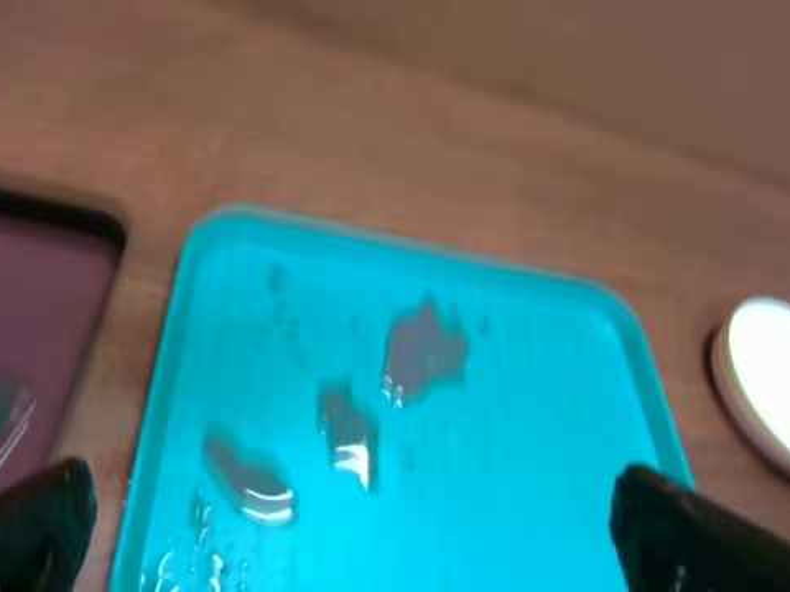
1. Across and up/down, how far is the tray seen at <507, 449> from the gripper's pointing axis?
right: 11.4 centimeters, down: 20.2 centimeters
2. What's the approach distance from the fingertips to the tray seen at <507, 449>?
23.3 centimeters
